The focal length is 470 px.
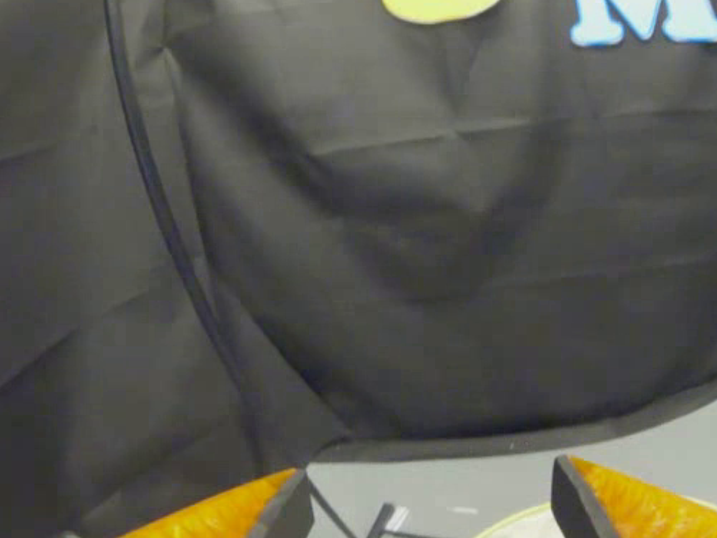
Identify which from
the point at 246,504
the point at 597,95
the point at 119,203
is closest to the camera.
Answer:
the point at 246,504

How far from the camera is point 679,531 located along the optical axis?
78 mm

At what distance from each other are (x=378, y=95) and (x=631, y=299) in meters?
0.643

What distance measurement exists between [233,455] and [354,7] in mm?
1107

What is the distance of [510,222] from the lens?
77.6 cm

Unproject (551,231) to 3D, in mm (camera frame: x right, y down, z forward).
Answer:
(342, -76, 758)

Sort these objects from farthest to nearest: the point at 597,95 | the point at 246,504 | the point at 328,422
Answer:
the point at 328,422 → the point at 597,95 → the point at 246,504

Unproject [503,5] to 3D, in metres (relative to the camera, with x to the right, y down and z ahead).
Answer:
(0.247, -0.549, 0.675)

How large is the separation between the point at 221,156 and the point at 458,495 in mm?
945

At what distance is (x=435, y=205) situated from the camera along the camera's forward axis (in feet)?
2.616

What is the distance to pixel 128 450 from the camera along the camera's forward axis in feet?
2.506

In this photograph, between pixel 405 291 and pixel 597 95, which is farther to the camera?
pixel 405 291

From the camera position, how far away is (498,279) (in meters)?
0.814

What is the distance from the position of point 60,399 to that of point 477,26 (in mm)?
1074

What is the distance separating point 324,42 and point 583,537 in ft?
2.917

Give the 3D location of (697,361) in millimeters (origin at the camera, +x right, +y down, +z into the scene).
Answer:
(704, 235, 753)

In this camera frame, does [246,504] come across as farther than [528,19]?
No

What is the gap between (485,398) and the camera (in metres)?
0.919

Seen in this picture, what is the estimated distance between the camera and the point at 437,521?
824 millimetres

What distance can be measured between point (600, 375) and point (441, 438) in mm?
403

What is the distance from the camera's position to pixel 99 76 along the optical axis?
2.349 ft

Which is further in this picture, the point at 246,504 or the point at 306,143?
the point at 306,143

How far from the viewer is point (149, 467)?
79.5 cm
